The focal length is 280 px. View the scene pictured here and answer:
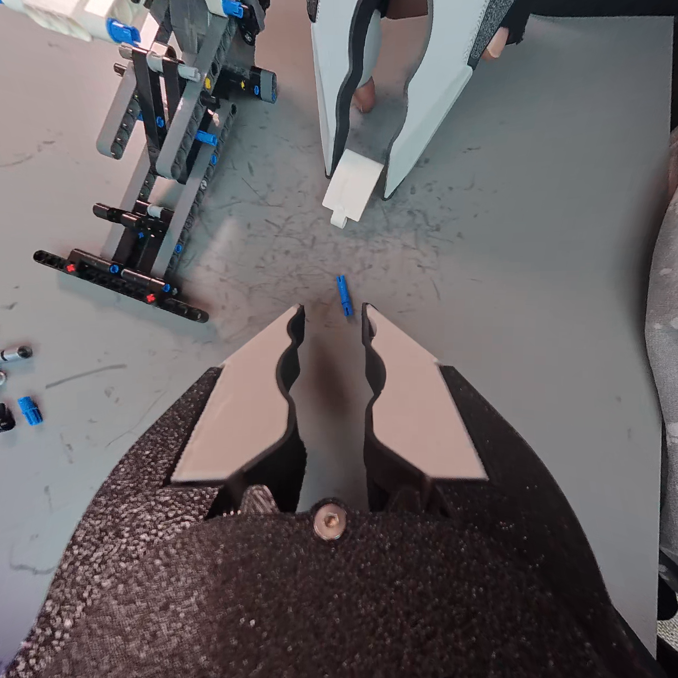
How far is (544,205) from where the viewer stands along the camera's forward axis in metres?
0.176

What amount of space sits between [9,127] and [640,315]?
411 mm

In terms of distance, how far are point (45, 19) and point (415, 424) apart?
18.1 centimetres

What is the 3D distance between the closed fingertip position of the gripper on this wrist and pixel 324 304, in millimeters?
17

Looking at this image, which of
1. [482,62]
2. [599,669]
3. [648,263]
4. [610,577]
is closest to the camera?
[599,669]

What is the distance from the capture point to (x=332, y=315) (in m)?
0.166

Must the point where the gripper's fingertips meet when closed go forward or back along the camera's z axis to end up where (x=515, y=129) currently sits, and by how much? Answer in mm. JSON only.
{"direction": "forward", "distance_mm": 33}

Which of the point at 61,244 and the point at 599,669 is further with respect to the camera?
the point at 61,244

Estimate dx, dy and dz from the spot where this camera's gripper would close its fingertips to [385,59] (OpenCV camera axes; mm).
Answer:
(32, -177, 43)

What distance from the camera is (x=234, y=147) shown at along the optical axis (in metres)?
0.185

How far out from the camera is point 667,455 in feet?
0.496

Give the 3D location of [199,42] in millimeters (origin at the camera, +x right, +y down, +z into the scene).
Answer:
(-72, -154, 147)

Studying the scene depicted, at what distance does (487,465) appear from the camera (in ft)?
0.215

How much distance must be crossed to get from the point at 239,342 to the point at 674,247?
0.237 m

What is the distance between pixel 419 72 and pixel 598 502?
0.227m

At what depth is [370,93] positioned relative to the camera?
0.586 ft

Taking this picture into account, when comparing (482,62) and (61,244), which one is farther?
(482,62)

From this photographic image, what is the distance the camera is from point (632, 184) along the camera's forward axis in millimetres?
178

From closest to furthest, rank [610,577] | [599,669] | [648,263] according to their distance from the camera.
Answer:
[599,669] < [610,577] < [648,263]

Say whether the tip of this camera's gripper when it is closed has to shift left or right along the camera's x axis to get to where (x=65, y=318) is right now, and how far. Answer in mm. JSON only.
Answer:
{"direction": "left", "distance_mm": 159}

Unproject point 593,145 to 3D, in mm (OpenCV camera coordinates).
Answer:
(164, -124, 183)

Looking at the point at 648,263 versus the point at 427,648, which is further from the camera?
the point at 648,263

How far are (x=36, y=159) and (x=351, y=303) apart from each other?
0.735 feet

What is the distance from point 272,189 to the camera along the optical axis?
179 mm

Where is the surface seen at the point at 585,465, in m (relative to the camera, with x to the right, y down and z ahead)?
(0.130, 0.067, 0.150)

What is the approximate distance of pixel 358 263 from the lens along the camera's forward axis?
0.561 feet

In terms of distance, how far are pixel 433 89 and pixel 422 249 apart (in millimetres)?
74
